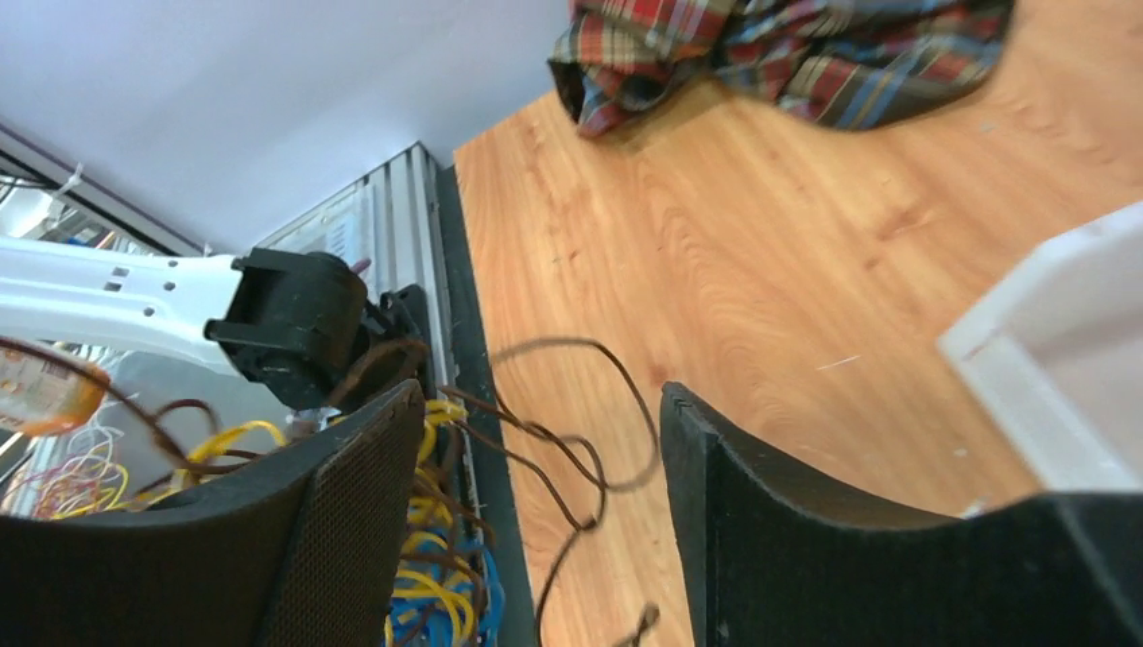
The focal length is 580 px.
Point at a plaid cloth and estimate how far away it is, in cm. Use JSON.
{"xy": [859, 64], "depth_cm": 39.0}
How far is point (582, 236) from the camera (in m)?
0.46
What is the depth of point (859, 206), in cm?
36.0
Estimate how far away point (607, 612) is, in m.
0.31
